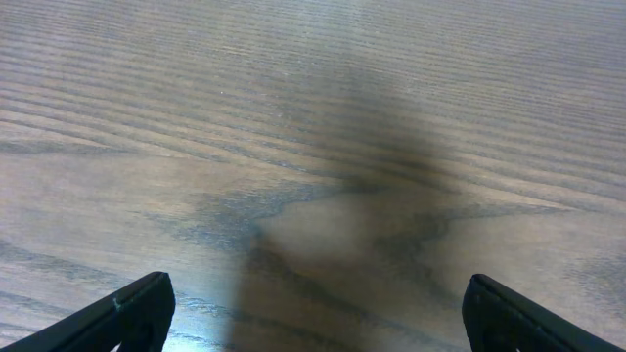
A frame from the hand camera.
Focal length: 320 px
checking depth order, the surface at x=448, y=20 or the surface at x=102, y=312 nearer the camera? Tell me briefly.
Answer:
The surface at x=102, y=312, I think.
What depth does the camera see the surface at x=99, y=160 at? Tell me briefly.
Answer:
Estimated at 17.7 centimetres.
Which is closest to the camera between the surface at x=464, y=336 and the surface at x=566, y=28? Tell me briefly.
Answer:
It looks like the surface at x=464, y=336 is nearer.
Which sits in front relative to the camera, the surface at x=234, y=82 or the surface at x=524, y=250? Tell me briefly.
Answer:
It looks like the surface at x=524, y=250 is nearer.
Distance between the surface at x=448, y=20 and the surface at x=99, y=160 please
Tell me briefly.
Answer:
Straight line: 24.4 centimetres.
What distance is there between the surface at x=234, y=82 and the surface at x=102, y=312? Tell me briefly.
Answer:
Roughly 15.8 centimetres in a straight line.
